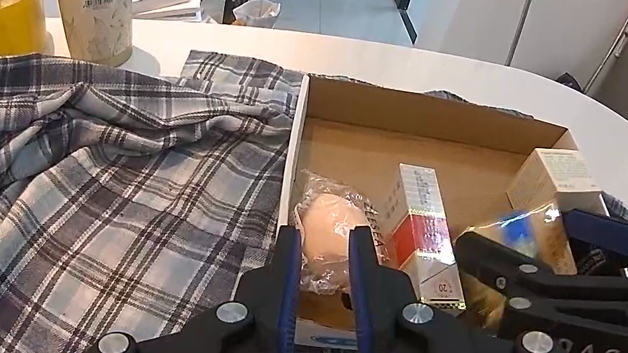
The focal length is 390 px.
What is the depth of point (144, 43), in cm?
36.6
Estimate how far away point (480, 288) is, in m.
0.17
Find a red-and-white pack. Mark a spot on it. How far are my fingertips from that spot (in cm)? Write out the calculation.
Where the fingertips would meet: at (324, 238), depth ~ 13.1 cm
Red-and-white pack: at (422, 228), depth ~ 18.7 cm
Ahead = object depth - fingertip depth = 18.7 - 13.1 = 5.6 cm
Right of the fingertips ~ 4.8 cm
Down from the fingertips ~ 1.1 cm
Total distance = sqrt(ahead**2 + right**2 + down**2) = sqrt(5.6**2 + 4.8**2 + 1.1**2) = 7.5 cm
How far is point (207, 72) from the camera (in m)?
0.34
